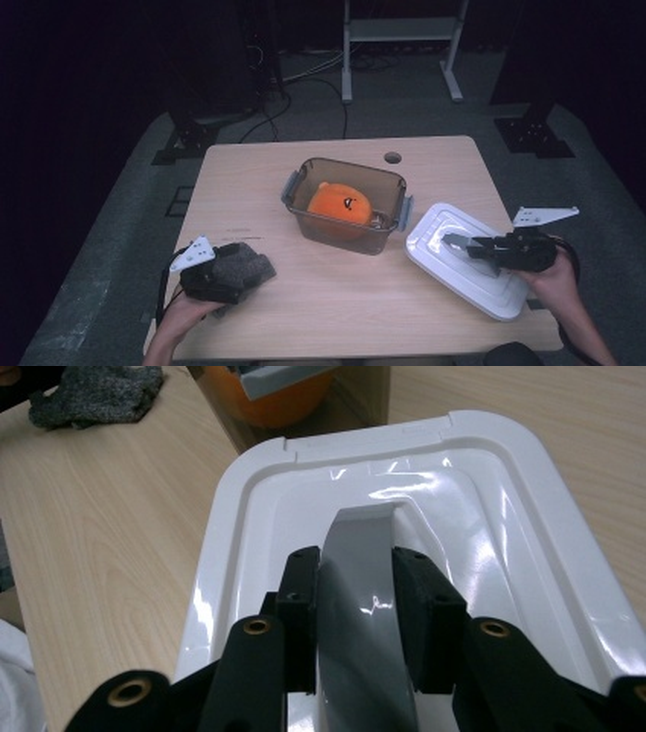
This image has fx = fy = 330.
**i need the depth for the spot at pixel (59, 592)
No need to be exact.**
261 millimetres

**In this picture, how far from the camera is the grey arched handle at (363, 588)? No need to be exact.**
85 millimetres

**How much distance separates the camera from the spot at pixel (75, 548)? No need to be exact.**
288 millimetres

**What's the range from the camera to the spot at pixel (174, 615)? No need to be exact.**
226 millimetres

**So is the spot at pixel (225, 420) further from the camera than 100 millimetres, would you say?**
yes

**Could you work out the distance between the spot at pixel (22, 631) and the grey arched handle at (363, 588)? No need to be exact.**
413 millimetres

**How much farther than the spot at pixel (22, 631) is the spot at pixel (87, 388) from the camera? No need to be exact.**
57 millimetres

